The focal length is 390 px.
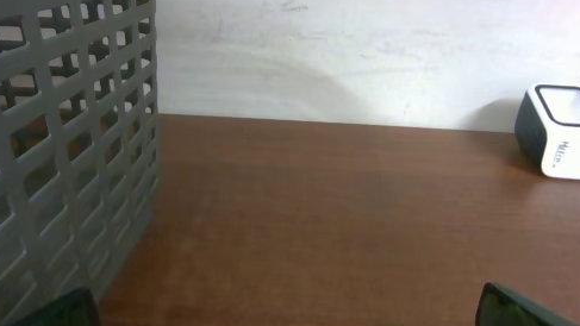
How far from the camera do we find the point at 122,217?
300mm

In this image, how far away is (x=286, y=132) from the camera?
593 mm

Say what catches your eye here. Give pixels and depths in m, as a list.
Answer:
- scanner [572,133]: 0.469 m

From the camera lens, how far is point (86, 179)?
0.780 ft

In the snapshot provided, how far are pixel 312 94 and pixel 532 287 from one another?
40.3cm

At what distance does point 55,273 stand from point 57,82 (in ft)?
0.352

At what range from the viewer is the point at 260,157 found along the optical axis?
0.521m

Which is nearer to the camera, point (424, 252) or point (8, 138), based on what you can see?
point (8, 138)

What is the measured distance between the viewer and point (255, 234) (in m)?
0.381

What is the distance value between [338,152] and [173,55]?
12.01 inches

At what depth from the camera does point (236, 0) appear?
0.566 m

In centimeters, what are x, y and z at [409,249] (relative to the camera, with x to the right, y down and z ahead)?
(11.4, 8.3, 36.9)

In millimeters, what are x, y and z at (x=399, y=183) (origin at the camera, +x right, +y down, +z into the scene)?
(134, 26, 472)

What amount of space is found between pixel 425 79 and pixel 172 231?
0.434 meters

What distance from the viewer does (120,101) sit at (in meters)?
0.270

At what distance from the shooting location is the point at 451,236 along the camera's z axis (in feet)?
1.270

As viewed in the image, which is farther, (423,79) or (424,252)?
(423,79)

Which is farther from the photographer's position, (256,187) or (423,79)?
(423,79)
